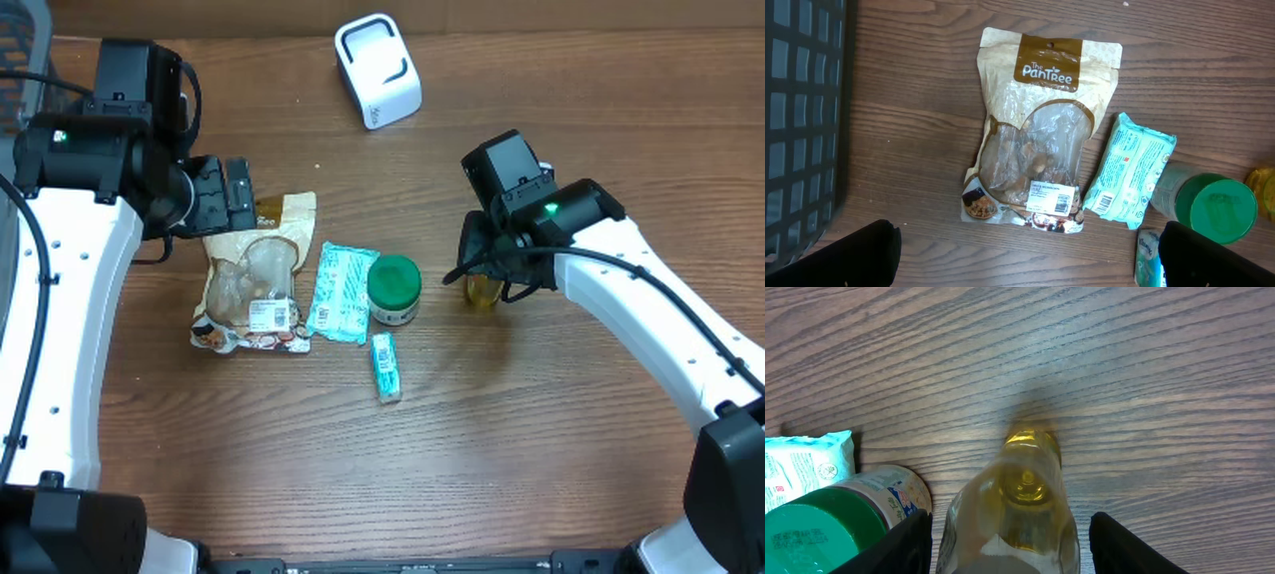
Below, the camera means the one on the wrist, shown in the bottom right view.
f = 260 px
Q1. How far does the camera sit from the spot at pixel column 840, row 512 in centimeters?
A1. 13.2 cm.

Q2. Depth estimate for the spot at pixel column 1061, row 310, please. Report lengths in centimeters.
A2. 18.6 cm.

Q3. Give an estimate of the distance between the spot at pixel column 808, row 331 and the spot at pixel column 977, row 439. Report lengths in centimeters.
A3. 16.5 cm.

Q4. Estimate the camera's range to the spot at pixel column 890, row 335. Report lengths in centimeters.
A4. 20.2 cm.

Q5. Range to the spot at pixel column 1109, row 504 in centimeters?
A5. 19.7 cm.

